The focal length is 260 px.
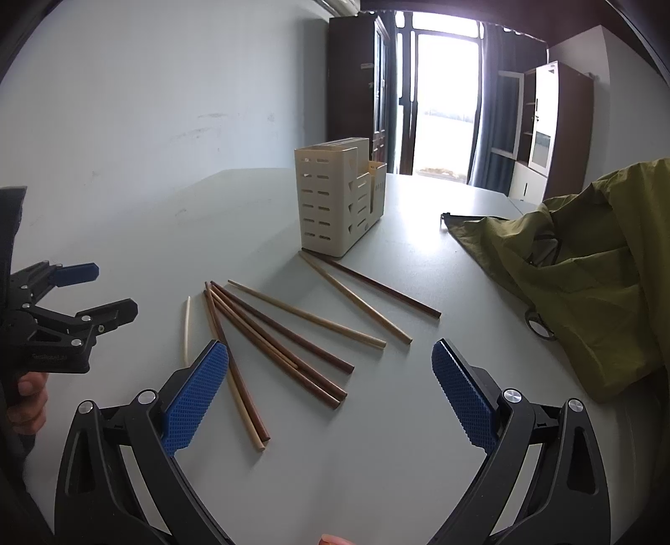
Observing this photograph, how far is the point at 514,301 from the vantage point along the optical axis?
0.327 meters

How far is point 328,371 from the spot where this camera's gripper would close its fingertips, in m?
0.137

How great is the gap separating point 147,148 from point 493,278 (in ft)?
3.682

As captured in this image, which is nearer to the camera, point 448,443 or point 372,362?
point 448,443

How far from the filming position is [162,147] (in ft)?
2.467

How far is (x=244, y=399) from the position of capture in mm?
216

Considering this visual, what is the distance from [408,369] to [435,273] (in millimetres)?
189

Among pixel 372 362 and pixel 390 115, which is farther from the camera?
pixel 390 115

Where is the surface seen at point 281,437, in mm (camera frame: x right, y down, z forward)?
(-47, 142, 189)

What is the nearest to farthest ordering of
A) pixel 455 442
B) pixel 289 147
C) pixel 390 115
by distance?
pixel 455 442, pixel 289 147, pixel 390 115

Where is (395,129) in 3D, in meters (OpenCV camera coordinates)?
(0.701, -1.691, 2.620)

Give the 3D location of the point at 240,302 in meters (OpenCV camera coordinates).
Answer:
(-0.126, 0.038, 0.326)

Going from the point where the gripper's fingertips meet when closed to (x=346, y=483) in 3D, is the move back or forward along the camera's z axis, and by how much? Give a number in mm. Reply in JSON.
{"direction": "forward", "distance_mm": 25}

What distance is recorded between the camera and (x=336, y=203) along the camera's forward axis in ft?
1.190

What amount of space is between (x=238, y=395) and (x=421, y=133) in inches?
130.97

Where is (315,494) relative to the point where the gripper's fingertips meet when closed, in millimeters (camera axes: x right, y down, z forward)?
(-17, 136, 16)

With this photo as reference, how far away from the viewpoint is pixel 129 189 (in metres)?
0.672

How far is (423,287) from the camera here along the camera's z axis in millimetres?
359

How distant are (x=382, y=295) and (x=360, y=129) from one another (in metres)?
2.097

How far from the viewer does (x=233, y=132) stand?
3.616ft

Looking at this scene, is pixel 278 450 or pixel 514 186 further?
pixel 514 186

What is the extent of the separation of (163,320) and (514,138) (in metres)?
3.169

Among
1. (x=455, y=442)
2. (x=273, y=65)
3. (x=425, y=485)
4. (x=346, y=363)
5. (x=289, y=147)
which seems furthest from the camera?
(x=289, y=147)

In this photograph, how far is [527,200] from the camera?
6.004ft

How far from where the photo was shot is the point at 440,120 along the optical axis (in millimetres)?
2529

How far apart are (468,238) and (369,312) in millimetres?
297

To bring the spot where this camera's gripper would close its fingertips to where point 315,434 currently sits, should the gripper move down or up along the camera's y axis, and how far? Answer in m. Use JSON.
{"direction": "down", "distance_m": 0.103}
